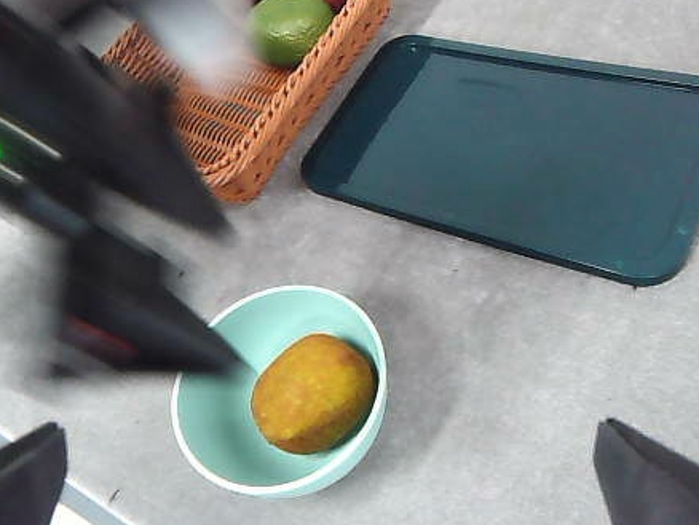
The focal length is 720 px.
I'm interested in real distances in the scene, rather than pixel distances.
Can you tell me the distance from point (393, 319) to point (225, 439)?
4.94 inches

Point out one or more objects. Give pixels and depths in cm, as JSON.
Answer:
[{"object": "plate", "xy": [529, 155], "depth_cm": 48.6}, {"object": "desk", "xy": [573, 417], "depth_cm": 38.5}, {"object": "basket", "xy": [260, 67], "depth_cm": 60.9}]

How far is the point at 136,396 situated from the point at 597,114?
36.0cm

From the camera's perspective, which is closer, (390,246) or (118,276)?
(118,276)

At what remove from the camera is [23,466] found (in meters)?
0.105

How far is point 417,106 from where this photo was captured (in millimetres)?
541

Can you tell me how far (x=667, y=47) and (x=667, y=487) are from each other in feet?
1.583

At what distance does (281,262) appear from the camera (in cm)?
49.8

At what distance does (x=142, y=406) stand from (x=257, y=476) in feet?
0.388

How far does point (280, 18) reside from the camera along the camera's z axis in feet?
1.826

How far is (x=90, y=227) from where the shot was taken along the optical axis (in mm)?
243

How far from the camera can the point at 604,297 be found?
41.8cm

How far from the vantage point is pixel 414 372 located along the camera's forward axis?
0.425 m

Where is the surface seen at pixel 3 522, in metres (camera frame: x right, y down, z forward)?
(-0.049, 0.037, 0.101)

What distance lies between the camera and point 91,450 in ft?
1.489

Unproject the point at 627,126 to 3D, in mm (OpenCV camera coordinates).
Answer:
(181, -88, 477)

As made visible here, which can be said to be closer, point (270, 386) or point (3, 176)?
point (3, 176)
